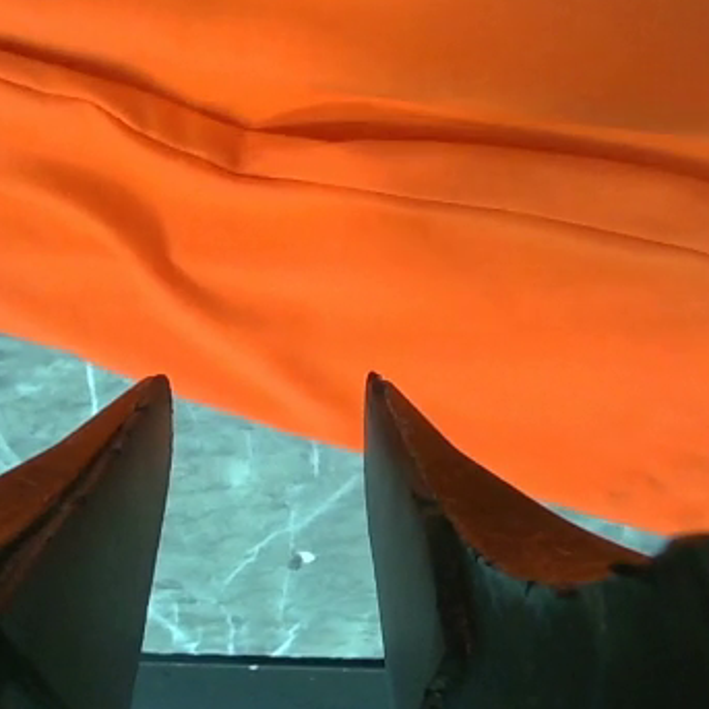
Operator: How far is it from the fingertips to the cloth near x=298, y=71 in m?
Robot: From the end effector fingertips to the cloth near x=298, y=71 it is 0.080 m.
